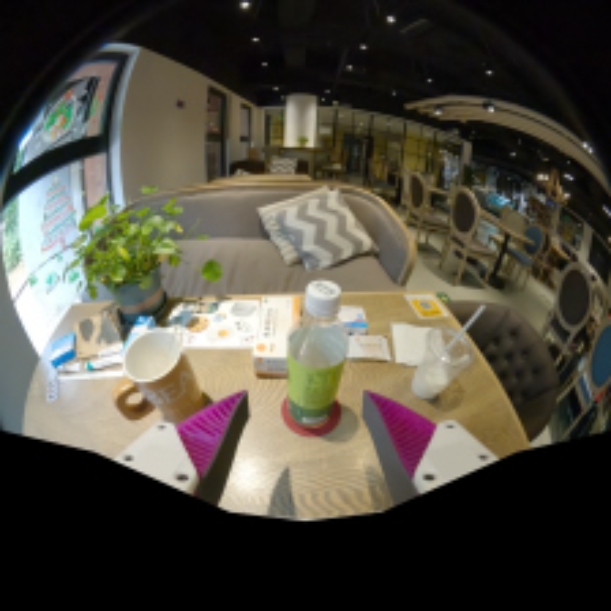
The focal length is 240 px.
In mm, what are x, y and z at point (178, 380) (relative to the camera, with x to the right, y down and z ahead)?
(-154, 92, 246)

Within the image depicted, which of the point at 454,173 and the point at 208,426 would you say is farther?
the point at 454,173

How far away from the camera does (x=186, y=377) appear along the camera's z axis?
0.263 metres

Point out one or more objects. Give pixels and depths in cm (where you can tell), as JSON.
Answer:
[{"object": "zigzag cushion", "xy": [317, 230], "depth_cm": 113.9}, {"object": "wooden table", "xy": [295, 465], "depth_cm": 26.6}, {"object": "round red coaster", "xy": [309, 432], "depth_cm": 30.9}, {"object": "potted plant", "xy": [121, 252], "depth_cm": 32.4}, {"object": "white cup", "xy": [432, 380], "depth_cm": 33.0}, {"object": "tan mug", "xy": [162, 372]}]

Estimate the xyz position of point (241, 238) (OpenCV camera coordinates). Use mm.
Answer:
(-387, -387, 1337)

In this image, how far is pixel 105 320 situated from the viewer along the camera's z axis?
39.7 centimetres

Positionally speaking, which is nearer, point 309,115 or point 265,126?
point 309,115

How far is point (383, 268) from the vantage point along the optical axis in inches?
46.89

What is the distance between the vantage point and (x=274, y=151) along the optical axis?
3.822m

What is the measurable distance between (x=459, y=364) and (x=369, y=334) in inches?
8.47

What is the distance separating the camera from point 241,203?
1.251 m

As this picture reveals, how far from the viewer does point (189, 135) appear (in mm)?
2058

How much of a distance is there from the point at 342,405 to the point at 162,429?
0.310 metres

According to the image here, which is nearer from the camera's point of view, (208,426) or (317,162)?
(208,426)

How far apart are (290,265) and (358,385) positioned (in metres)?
0.859

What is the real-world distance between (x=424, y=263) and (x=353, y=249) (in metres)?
1.788

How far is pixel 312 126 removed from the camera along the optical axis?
3.916 metres

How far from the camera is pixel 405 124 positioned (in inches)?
176.00
